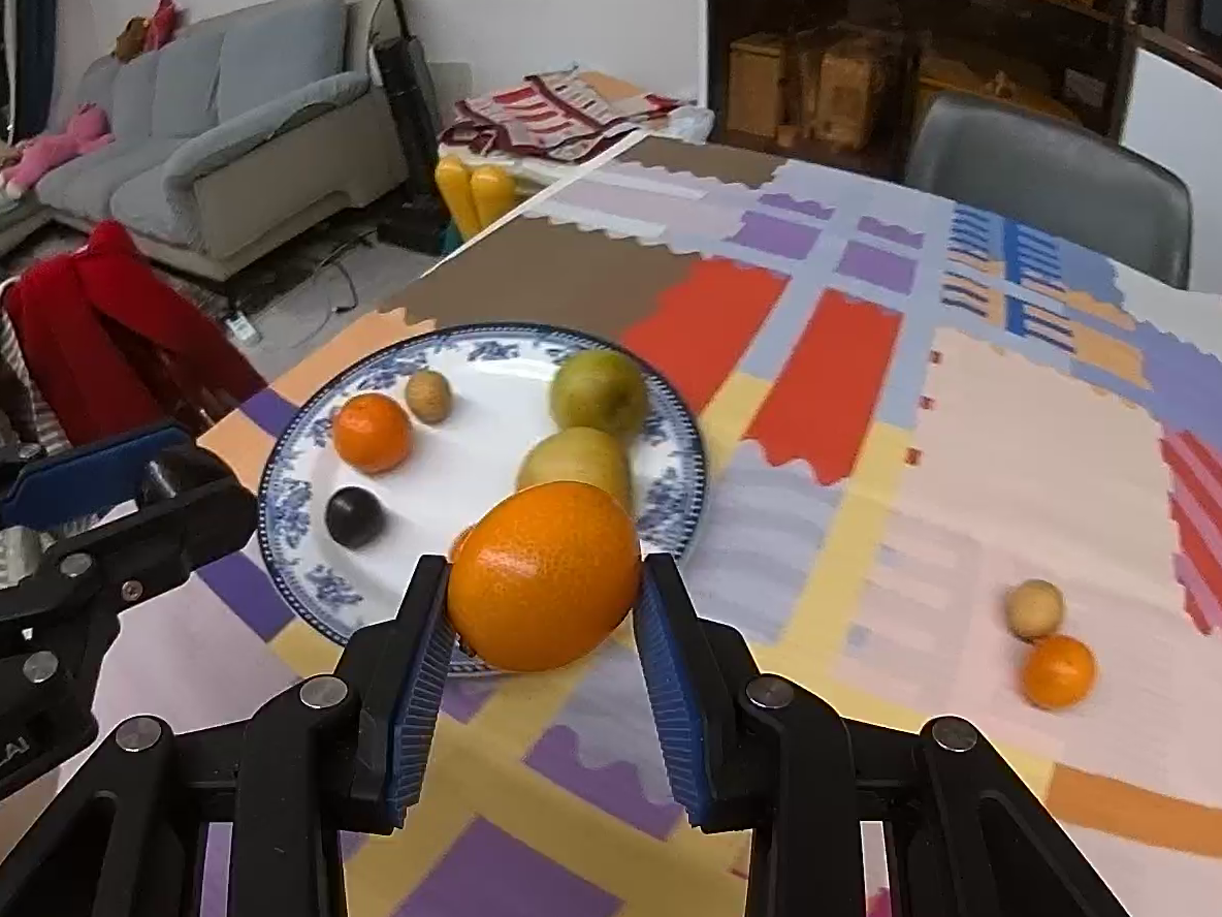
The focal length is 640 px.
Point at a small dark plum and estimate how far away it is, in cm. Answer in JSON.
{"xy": [354, 517], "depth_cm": 27.1}
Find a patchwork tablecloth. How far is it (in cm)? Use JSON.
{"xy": [1030, 455], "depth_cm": 28.3}
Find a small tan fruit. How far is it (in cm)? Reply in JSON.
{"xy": [1035, 607], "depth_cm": 19.9}
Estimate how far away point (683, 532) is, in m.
0.262
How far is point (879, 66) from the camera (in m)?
1.034
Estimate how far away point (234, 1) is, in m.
2.191
